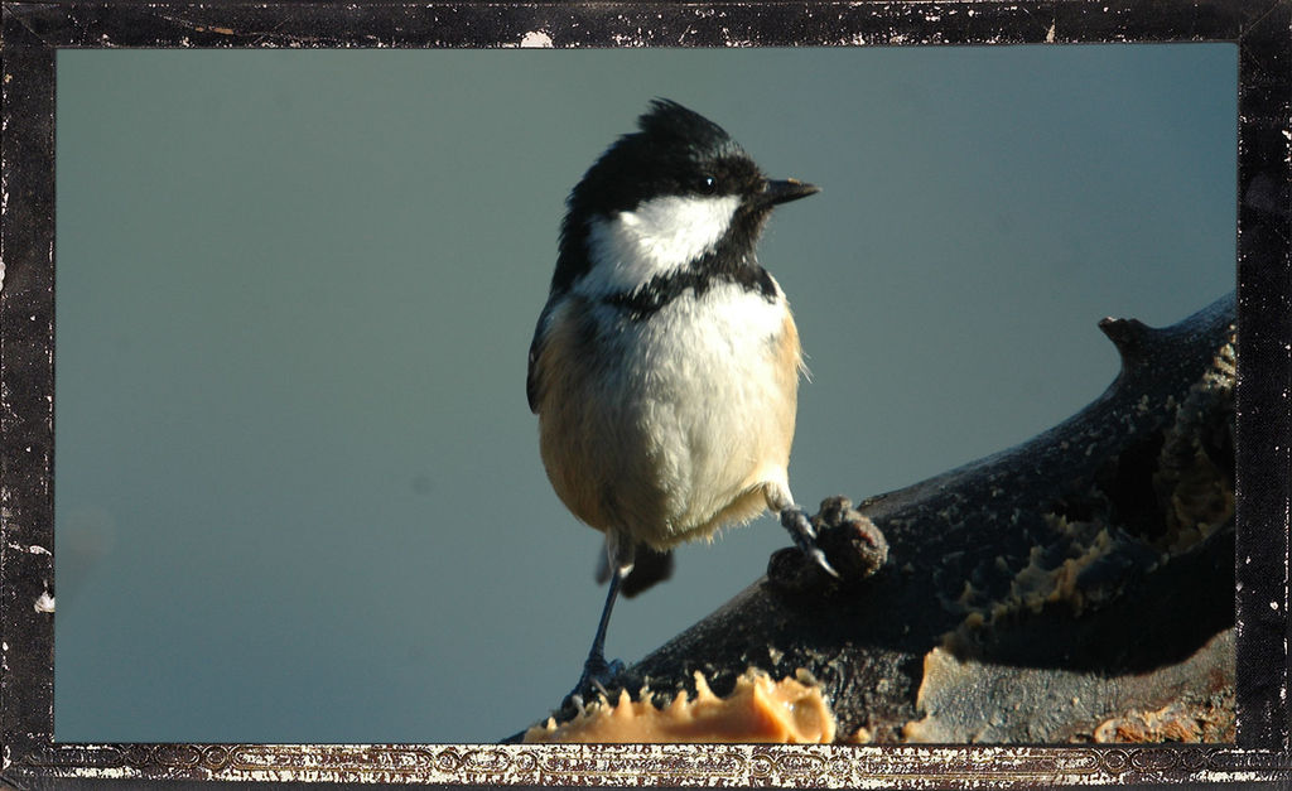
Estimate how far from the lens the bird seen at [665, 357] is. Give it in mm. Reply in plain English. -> It's 202 mm away.
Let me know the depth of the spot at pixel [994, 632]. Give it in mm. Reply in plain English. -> Roughly 192 mm.
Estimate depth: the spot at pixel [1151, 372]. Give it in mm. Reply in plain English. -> Roughly 201 mm from the viewpoint.
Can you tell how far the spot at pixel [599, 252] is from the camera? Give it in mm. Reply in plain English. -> Estimated at 208 mm.
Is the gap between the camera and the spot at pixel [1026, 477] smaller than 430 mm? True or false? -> true
